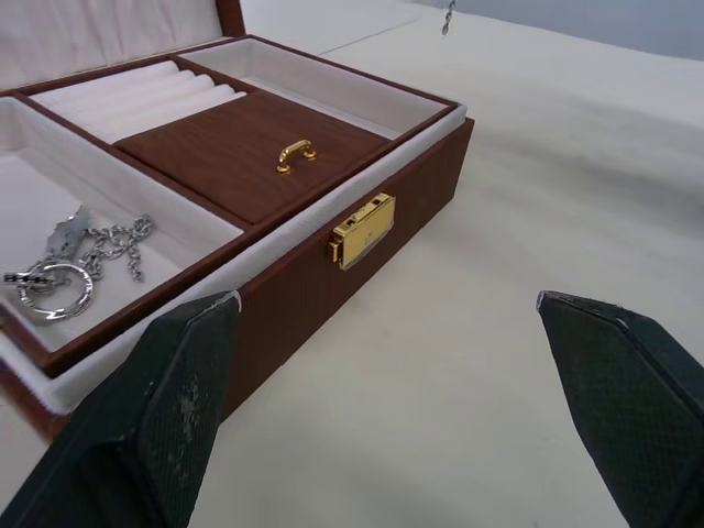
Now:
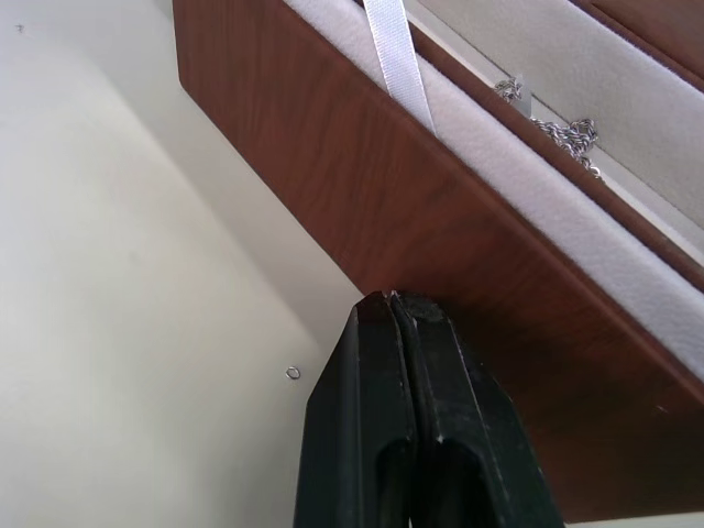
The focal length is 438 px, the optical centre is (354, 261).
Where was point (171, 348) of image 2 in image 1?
out of view
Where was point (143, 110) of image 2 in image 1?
out of view
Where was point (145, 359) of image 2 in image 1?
out of view
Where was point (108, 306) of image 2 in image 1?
out of view
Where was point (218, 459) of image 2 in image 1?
out of view
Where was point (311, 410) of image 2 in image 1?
on the gripper
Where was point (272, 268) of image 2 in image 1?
out of view
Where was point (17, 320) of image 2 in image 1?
out of view
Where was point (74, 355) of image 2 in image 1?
out of view
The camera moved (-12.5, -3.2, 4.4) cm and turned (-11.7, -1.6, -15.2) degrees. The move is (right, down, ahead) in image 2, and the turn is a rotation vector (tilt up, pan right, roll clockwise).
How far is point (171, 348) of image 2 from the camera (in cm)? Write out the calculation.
In image 1: out of view, so can't triangulate
Estimated depth ≈ 9.8 cm
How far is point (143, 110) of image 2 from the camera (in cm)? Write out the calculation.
In image 1: out of view, so can't triangulate
Estimated depth ≈ 13.3 cm
